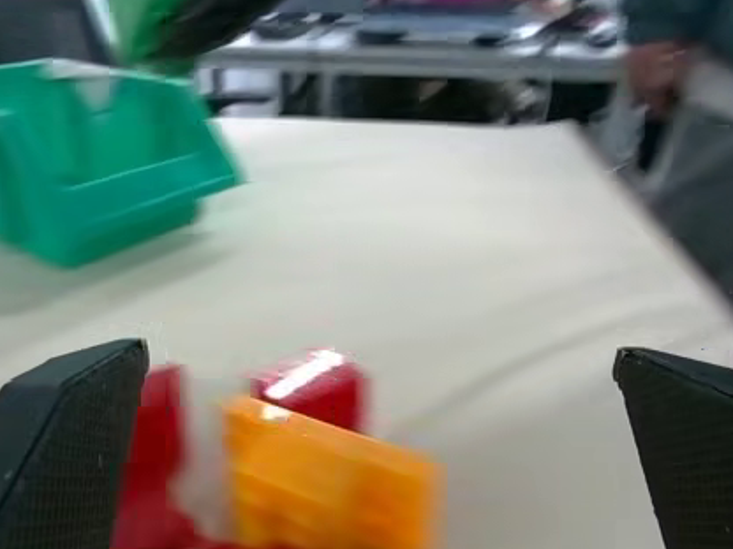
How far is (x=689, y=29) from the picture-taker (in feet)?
3.024

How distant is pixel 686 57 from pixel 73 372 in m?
1.007

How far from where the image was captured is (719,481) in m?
0.076

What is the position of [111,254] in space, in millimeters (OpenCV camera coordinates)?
(-153, -12, 412)

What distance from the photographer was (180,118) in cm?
46.4

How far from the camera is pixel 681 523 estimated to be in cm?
8.3

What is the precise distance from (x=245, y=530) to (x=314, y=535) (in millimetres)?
24

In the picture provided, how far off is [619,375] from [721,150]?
94.7 cm

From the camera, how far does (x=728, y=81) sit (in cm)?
92.1

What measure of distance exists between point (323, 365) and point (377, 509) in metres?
0.059

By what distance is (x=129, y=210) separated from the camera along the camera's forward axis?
0.391m

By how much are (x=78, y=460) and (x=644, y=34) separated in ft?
3.305

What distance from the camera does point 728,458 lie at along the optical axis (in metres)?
0.075

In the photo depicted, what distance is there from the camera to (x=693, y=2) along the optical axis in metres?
0.911

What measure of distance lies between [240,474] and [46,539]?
133mm

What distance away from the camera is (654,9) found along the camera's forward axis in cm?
92.7

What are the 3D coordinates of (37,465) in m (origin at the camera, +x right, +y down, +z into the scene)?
(-0.031, 0.018, 0.063)

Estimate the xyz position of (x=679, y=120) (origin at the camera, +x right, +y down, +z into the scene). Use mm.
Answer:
(419, -206, 961)
